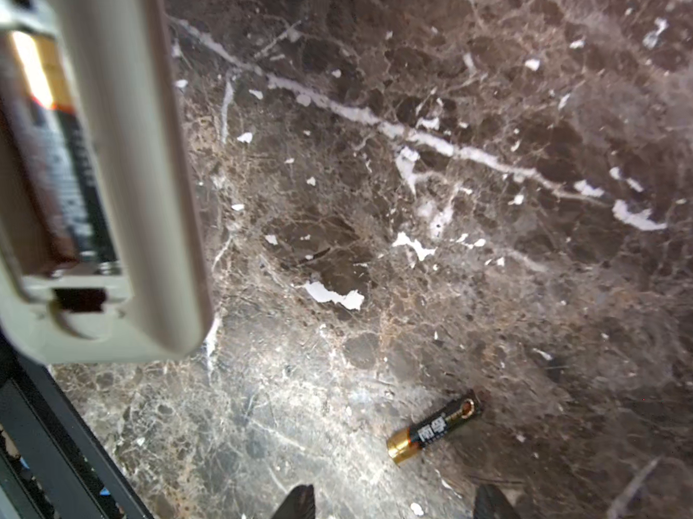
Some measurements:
Prompt: Where is the gold-ended battery at (425, 431) left-right relative to the gripper fingers, and how far, in centimetres?
Response: Right 1.5 centimeters

Prompt: How far forward along the tool axis does the gold-ended battery at (425, 431) sit relative to the gripper's fingertips, in centimetres?
Response: 4.5 centimeters

